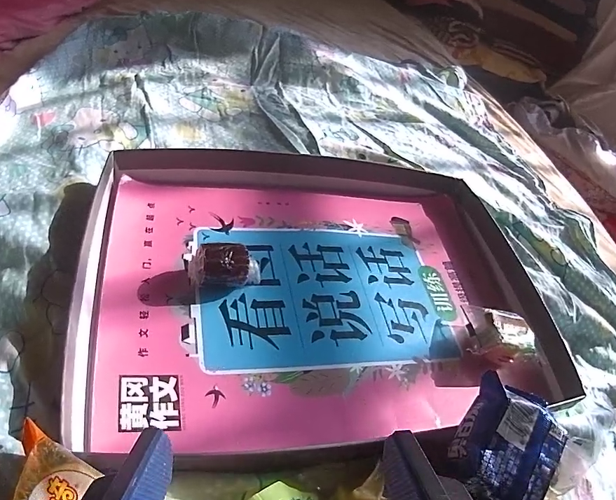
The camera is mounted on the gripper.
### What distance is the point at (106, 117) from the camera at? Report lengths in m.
It's 0.378 m away.

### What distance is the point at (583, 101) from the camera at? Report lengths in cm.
Somewhere near 140.9 cm.

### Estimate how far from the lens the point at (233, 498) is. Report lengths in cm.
Depth: 17.2 cm.

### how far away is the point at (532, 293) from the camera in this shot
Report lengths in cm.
Maybe 29.4 cm.

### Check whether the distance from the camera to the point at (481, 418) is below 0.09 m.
no

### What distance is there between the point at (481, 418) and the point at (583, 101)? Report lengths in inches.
Roughly 68.5 in in a straight line.

